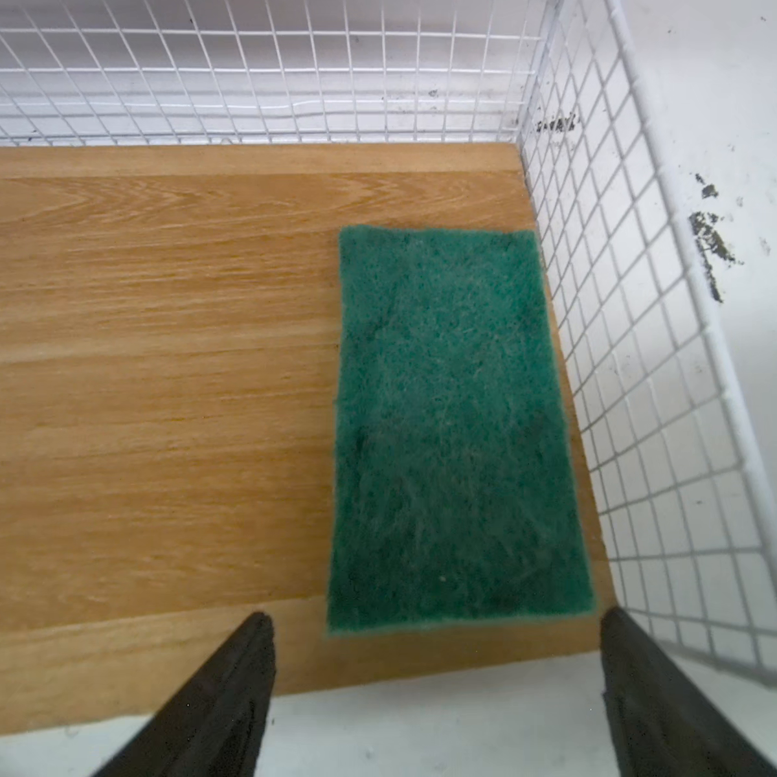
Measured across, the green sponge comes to 2.6 inches.
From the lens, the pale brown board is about 5.9 inches away.
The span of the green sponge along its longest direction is 4.4 inches.
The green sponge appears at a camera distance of 4.6 inches.
